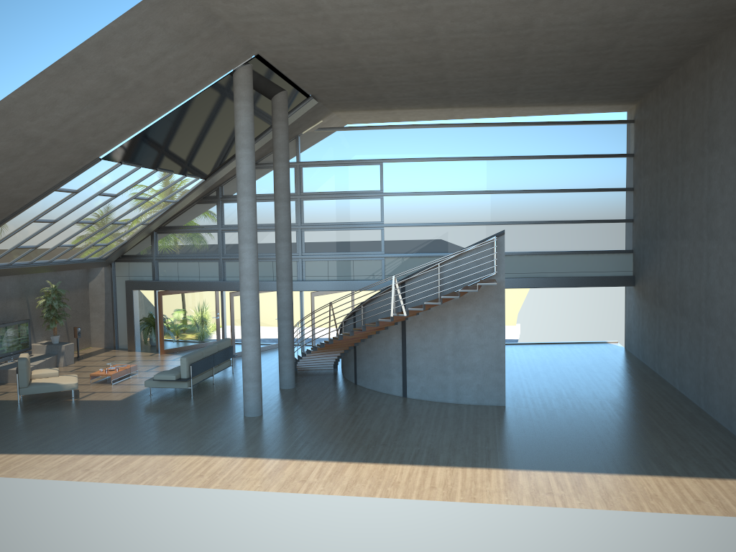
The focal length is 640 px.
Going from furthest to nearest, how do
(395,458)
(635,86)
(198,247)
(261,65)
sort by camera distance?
(198,247) > (635,86) > (261,65) > (395,458)

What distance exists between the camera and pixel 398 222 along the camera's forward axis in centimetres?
1848

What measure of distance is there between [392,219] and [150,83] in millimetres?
8786

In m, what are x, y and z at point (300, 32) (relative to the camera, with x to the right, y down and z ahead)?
(-1.18, -4.23, 11.09)

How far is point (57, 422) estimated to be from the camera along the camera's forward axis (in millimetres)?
12574

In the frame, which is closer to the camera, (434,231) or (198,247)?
(434,231)

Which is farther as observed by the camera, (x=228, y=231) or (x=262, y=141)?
(x=228, y=231)

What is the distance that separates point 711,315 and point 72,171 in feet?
42.3

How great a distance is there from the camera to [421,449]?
34.9ft

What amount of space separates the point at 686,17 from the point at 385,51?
5250mm

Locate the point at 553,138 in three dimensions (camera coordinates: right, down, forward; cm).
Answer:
(531, -395, 1828)

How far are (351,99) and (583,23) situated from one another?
7.06m

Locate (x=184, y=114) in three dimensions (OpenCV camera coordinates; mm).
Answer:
(-3747, -3293, 13006)

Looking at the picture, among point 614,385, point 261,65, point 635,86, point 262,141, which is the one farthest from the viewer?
point 262,141

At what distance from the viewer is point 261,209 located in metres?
19.1

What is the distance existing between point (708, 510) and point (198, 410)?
9.46 m

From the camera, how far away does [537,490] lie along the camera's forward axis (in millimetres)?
8851

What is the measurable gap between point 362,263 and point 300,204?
2.53 metres

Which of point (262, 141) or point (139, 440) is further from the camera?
point (262, 141)

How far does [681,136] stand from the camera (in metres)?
13.9

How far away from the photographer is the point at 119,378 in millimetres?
16515

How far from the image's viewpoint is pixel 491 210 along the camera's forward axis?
60.3ft

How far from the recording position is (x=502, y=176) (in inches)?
722
